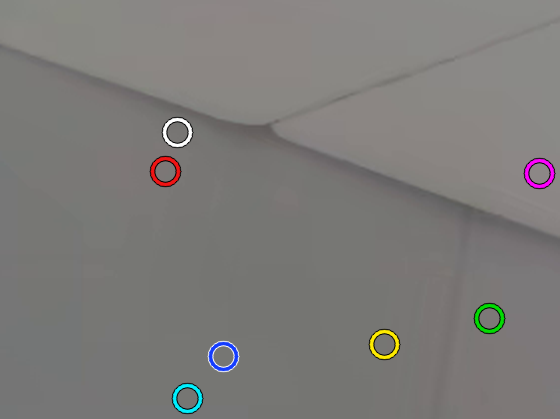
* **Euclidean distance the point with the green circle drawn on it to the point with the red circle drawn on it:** 29 centimeters.
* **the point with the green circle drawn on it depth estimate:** 93 centimeters.
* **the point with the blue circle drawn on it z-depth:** 82 centimeters.
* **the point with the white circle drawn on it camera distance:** 82 centimeters.
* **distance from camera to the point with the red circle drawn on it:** 81 centimeters.
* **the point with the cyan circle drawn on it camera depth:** 81 centimeters.
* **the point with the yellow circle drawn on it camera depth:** 88 centimeters.
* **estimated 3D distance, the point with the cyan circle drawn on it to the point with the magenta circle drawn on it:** 28 centimeters.
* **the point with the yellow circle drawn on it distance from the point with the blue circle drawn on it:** 13 centimeters.
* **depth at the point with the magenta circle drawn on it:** 81 centimeters.
